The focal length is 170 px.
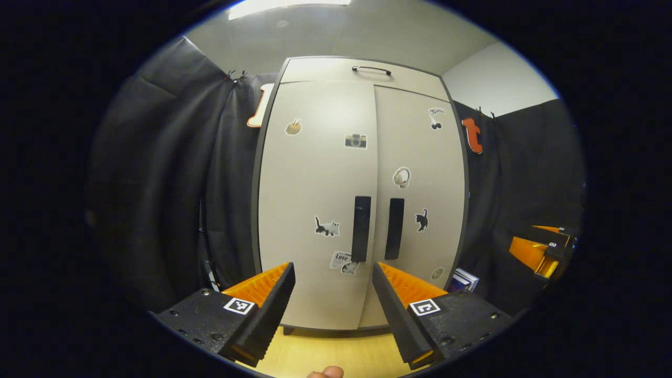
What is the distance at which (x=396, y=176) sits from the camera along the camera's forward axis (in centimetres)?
31.7

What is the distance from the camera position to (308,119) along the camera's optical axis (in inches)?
12.68

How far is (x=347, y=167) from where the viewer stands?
31.2 centimetres

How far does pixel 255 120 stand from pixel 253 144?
130 mm

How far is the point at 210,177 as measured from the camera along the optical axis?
1.957 feet

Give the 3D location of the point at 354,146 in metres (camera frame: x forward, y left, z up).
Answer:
(0.316, -0.035, 0.100)

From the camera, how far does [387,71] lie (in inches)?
13.35

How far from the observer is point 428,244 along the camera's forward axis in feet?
1.007

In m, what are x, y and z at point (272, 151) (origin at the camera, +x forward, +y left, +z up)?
(0.315, 0.130, 0.093)

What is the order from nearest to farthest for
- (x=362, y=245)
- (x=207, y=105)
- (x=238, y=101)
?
(x=362, y=245) → (x=207, y=105) → (x=238, y=101)

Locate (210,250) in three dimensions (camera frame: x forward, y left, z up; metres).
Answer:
(0.567, 0.574, -0.303)

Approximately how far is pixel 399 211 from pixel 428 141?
0.193 m

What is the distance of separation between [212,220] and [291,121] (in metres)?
0.610

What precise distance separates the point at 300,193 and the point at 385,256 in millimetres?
218

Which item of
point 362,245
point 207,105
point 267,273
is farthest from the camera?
point 207,105

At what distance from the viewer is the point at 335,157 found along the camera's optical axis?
1.030 feet

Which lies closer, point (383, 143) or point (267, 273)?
point (267, 273)

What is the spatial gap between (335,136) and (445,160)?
10.06 inches

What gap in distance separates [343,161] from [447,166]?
24.0 centimetres

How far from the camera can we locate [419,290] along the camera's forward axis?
0.084 m

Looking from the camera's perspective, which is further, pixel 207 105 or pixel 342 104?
pixel 207 105

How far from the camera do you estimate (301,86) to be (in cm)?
33.4

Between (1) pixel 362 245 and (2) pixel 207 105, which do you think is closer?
(1) pixel 362 245
